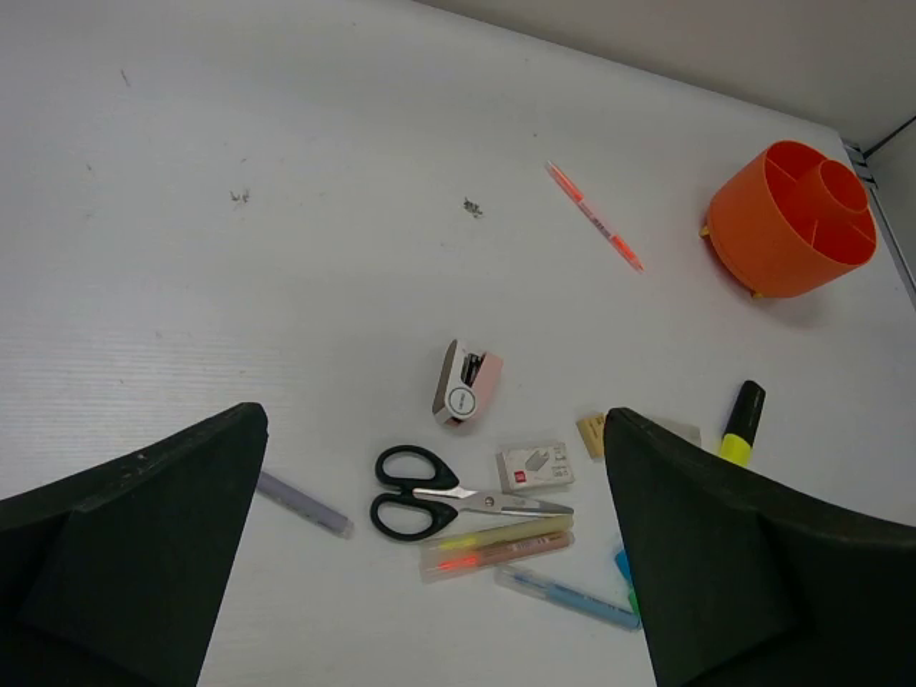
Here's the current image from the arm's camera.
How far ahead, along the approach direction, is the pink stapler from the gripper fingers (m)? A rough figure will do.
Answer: 0.17 m
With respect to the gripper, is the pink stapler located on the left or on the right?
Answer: right
